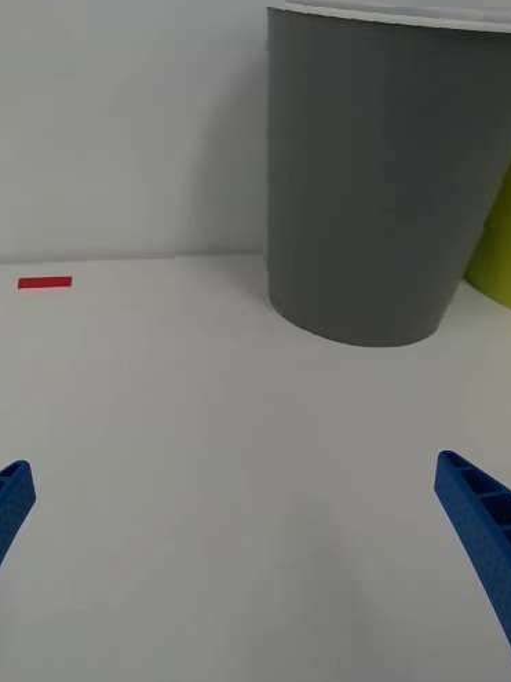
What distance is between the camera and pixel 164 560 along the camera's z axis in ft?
0.869

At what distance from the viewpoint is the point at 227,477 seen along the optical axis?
31.2cm

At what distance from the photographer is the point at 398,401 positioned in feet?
1.251

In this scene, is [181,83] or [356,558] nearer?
[356,558]

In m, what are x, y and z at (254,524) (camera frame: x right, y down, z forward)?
(-0.001, 0.095, 0.286)

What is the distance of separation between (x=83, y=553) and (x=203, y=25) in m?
0.394

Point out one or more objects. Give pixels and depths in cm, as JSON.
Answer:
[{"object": "gray bin", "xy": [386, 171], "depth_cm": 34.3}]

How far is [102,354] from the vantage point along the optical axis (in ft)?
1.306

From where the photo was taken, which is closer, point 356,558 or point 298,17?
point 356,558

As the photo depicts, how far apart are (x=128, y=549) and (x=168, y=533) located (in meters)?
0.021

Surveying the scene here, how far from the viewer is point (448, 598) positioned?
26.1 cm

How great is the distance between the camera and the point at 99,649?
227mm

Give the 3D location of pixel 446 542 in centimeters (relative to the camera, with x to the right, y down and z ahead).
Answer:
(10.0, 10.5, 28.8)

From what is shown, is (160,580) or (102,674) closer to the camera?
(102,674)

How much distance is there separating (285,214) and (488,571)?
1.069 ft

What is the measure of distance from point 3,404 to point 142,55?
0.960 feet

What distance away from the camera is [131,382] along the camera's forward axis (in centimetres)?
37.4

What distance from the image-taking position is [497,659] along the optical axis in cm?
23.9
